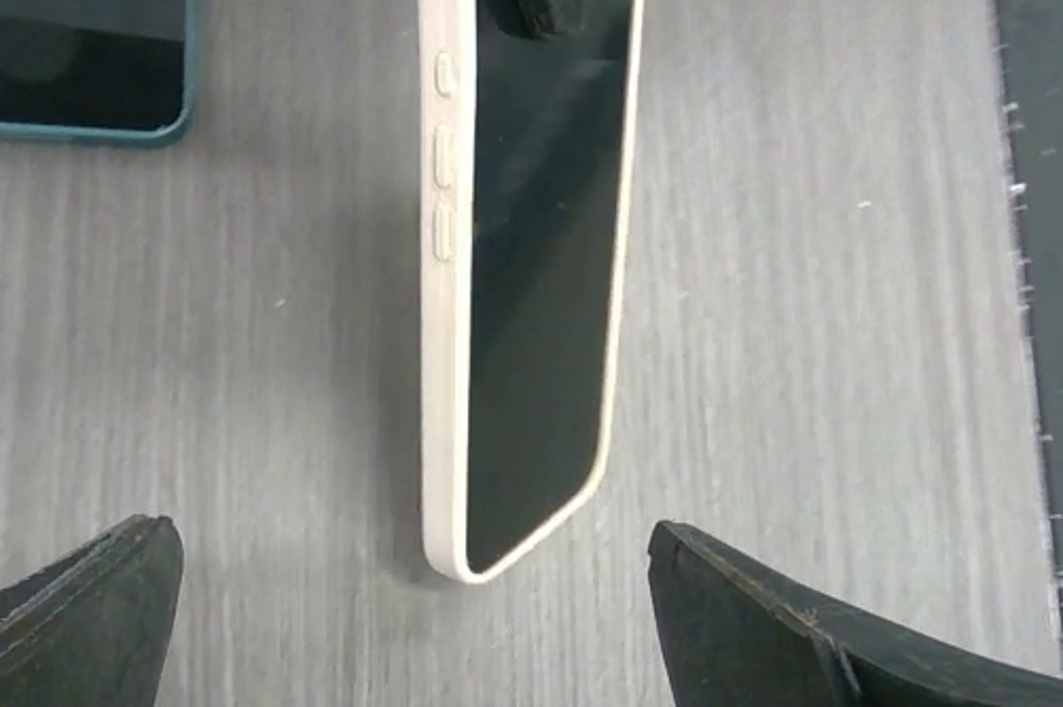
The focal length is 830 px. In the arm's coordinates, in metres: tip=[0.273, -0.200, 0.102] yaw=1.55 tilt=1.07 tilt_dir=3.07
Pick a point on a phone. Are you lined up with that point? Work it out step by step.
Phone: pixel (528, 83)
Spot straight below the gripper: (385, 565)
Gap right in the image ≈ 0.021 m
Gap up in the image ≈ 0.087 m
Image right, in the arm's axes = (cos(yaw), sin(yaw)) = (cos(1.55), sin(1.55)) = (0.021, 1.000)
Image up, in the arm's axes = (-sin(yaw), cos(yaw)) = (-1.000, 0.021)
Move = gap right · image right + gap up · image up = 0.021 · (0.021, 1.000) + 0.087 · (-1.000, 0.021) = (-0.087, 0.023) m
New position = tip + move = (0.273, -0.200) + (-0.087, 0.023) = (0.186, -0.177) m
Distance to move = √((-0.087)² + 0.023²) = 0.090 m
Lined up (within 0.02 m)? 0.090 ≥ 0.02, so no
